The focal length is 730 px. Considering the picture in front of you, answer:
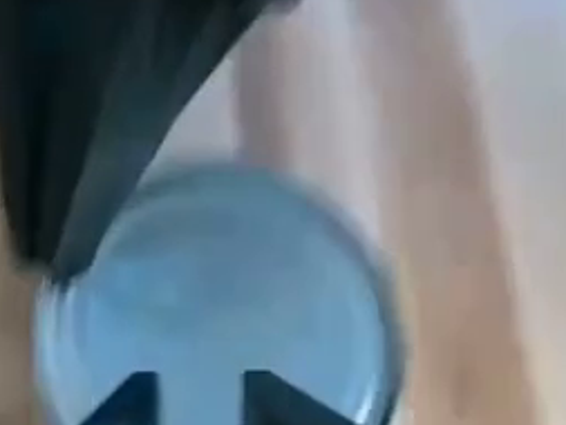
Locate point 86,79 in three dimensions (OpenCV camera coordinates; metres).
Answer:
(-0.038, -0.026, 0.139)

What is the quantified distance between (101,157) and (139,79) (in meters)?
0.02

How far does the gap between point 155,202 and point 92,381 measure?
4.7cm

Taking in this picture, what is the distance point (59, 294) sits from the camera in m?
0.16

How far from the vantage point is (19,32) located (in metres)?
0.14

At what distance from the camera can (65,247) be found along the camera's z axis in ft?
0.49

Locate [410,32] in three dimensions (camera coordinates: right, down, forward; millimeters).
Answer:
(42, -62, 273)

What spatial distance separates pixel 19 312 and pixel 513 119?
0.18 metres

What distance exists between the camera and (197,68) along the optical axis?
16.3 cm

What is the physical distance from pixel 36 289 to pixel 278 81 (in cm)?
10.6

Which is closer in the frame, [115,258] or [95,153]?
[95,153]

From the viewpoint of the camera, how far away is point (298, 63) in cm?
24.8

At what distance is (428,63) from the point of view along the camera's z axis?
0.27m

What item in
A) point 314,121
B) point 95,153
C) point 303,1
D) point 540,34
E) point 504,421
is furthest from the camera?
point 540,34

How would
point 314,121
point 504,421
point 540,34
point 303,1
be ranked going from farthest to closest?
point 540,34 > point 303,1 > point 314,121 > point 504,421

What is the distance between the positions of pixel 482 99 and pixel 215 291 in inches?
5.51

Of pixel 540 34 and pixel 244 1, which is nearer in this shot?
pixel 244 1

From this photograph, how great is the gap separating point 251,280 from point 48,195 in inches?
2.16

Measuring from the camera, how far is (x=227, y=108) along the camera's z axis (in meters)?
0.23

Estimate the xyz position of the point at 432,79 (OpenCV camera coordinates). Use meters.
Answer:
(0.049, -0.045, 0.267)

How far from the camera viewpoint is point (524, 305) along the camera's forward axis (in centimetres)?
23.9

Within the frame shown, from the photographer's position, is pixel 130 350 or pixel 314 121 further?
pixel 314 121

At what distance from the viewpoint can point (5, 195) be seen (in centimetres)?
15.1
